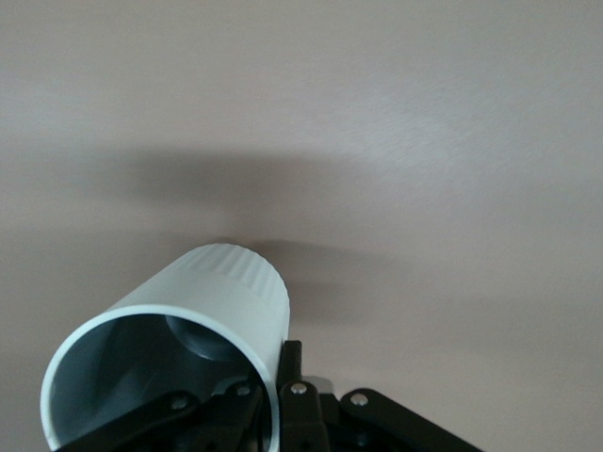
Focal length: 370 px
* **Euclidean distance the surface at (301, 250) to the surface at (391, 214):** 2 inches.
* **the surface at (301, 250) distance from lens:** 9 inches.
* **estimated depth of the surface at (438, 148):** 8 inches.
* **depth to the surface at (300, 310):** 9 inches.
* **depth of the surface at (527, 388):** 10 inches.
* **camera range to the surface at (481, 287):** 9 inches.
* **the surface at (391, 214) range from camera:** 9 inches.
* **camera depth of the surface at (413, 289):** 9 inches.
